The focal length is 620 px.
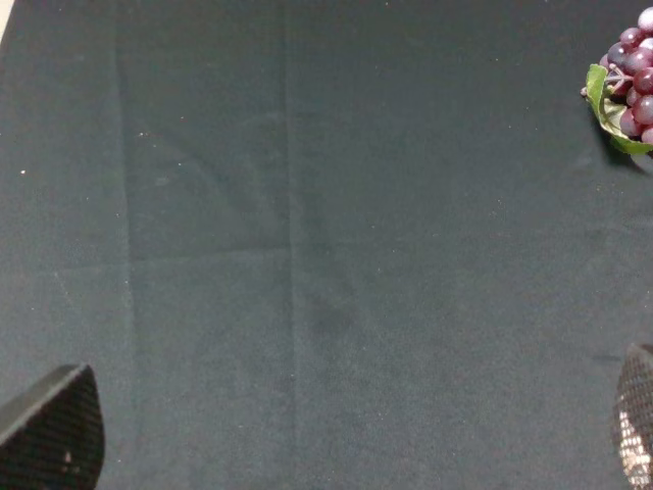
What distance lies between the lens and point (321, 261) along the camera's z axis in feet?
1.29

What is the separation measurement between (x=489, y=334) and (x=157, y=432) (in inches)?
7.68

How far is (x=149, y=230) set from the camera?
0.41m

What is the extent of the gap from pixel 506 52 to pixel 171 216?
0.923 ft

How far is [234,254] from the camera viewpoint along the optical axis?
1.300 feet

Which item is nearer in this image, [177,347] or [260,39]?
[177,347]

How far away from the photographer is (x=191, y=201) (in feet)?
1.37

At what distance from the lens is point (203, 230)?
0.41 m

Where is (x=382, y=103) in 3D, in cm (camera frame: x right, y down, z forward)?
(4.1, -10.3, 45.8)

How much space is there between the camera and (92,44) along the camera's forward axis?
49.6 cm

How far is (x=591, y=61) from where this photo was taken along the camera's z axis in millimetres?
472

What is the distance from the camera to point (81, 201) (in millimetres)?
421

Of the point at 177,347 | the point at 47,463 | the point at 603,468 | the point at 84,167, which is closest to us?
the point at 47,463

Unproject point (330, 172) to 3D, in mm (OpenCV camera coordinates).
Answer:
(2, -49, 428)

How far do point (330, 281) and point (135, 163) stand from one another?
16.5 cm

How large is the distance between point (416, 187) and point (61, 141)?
0.833 feet

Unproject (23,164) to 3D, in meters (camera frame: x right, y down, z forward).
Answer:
(-0.211, -0.054, 0.438)

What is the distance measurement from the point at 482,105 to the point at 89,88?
293 mm

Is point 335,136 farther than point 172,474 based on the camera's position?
Yes

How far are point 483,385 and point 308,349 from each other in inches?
3.95

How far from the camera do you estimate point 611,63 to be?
17.16 inches

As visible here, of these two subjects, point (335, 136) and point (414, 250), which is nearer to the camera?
point (414, 250)

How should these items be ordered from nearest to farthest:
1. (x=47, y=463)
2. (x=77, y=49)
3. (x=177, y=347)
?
(x=47, y=463)
(x=177, y=347)
(x=77, y=49)
